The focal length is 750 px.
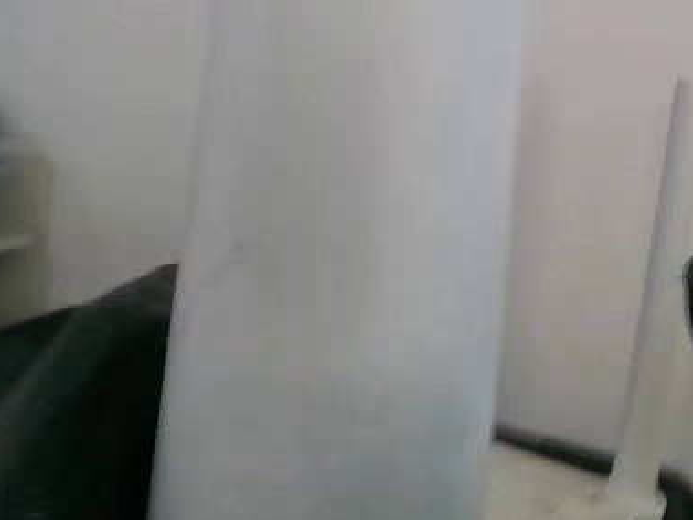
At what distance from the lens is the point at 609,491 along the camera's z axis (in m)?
0.623

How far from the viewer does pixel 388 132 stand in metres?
0.063

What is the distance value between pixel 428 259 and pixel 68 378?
3.3cm

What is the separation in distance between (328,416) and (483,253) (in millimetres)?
19

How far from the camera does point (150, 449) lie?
0.242ft

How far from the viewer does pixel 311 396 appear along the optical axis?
6.4 cm

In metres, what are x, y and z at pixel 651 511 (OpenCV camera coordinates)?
(0.244, 0.202, 0.603)

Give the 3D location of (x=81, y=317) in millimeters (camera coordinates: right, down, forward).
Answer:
(-26, 6, 77)

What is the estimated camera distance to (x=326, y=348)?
0.209 feet

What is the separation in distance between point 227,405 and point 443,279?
2.1 centimetres

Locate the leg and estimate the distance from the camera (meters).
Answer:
(348, 211), 0.063 meters

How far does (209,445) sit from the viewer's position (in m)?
0.067

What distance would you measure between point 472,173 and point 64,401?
40 millimetres

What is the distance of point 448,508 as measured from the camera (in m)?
0.065

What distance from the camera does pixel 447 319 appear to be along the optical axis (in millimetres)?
65
